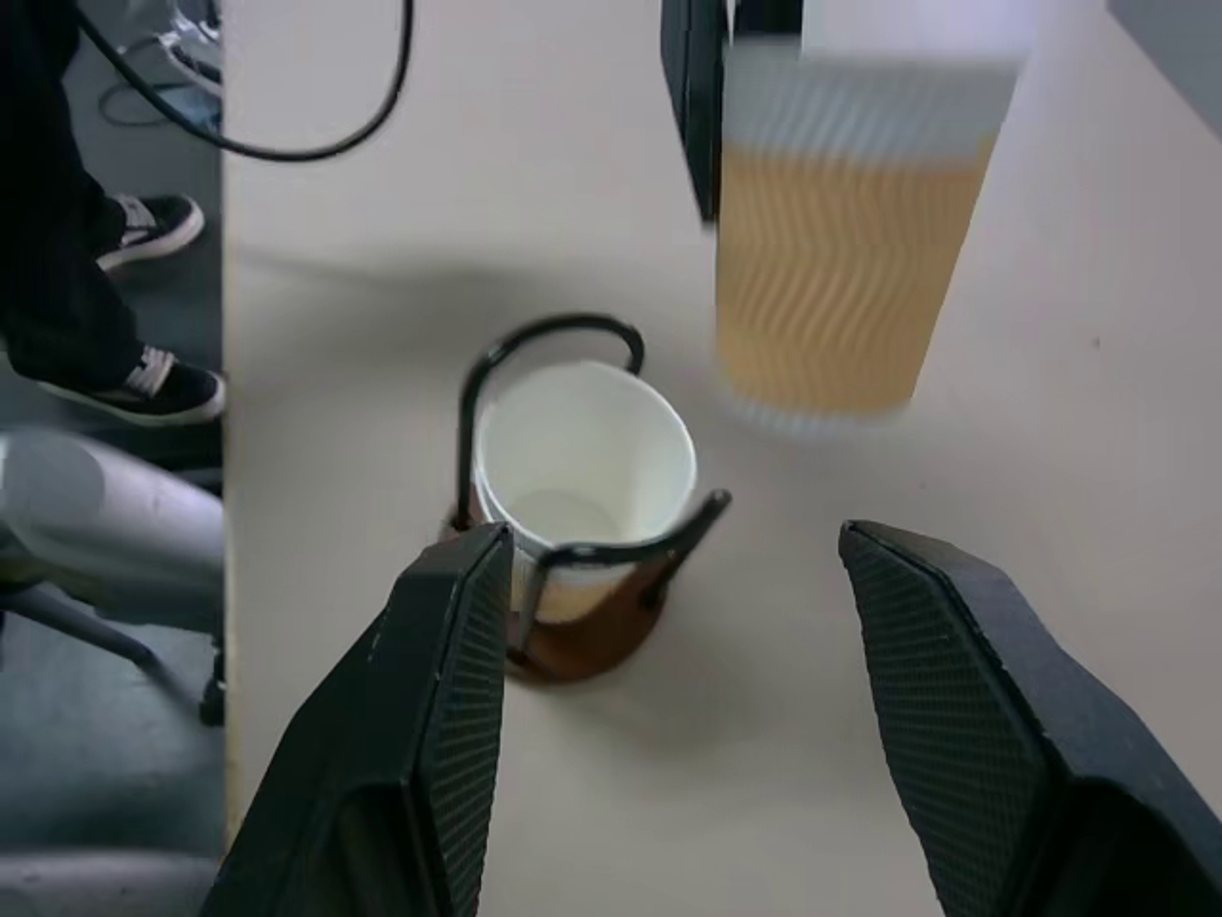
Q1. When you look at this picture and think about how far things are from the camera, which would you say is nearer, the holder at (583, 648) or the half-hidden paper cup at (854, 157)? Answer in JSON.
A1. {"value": "half-hidden paper cup"}

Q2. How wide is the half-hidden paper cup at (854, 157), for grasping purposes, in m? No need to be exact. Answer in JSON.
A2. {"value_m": 0.05}

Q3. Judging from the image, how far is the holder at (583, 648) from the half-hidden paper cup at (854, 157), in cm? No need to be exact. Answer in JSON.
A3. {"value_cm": 22}

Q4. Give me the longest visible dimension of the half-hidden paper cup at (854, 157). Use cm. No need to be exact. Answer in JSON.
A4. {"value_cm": 8}

